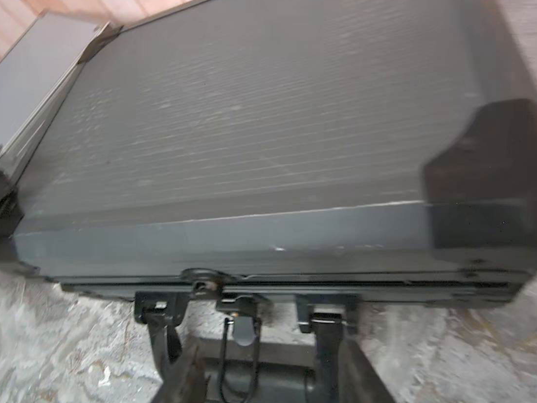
[request] Could you tell me how far to the left or right the black handle at pixel 281,384 is from the fingers?
[reply] Right 4 millimetres.
[request] Forward distance along the gripper's axis, fingertips to the black handle at pixel 281,384?
A) 34 millimetres
B) 123 millimetres
C) 64 millimetres
[reply] C
[request] If I want the jaws centered on the black handle at pixel 281,384 vertically in the wrist view, how far up or down do I go?
A) down 111 millimetres
B) up 111 millimetres
[reply] A
